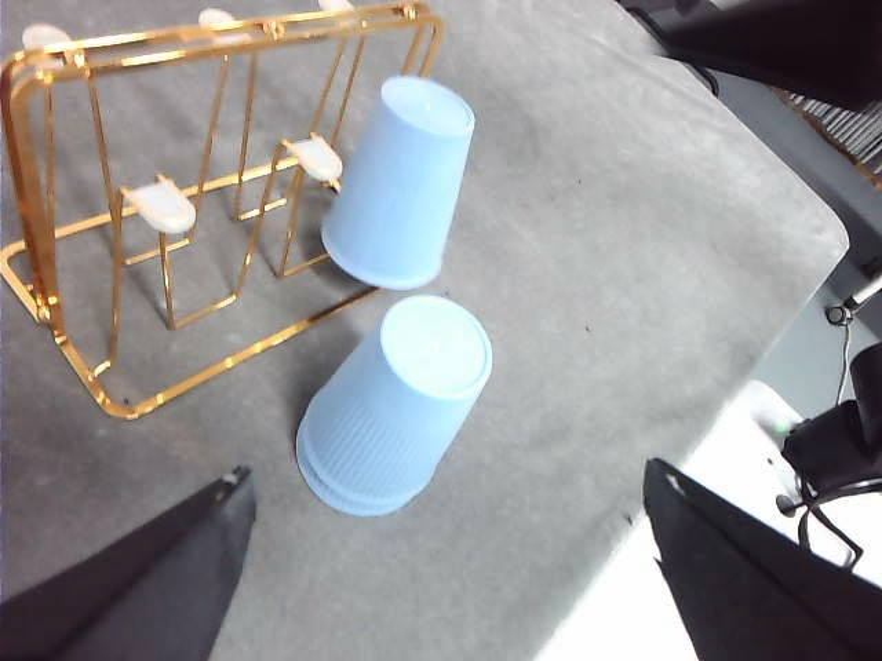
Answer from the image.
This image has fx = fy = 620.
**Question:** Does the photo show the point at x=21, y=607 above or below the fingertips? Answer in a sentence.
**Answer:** The point at x=21, y=607 appears below the fingertips in the photo.

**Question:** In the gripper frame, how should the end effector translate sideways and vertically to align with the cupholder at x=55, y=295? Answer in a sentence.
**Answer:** It's 7.9in to the left and 0.9in down in the gripper's frame.

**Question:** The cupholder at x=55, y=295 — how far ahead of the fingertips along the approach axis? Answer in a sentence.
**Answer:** That'd be 7.9in.

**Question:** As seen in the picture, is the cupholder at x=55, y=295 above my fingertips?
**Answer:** Yes.

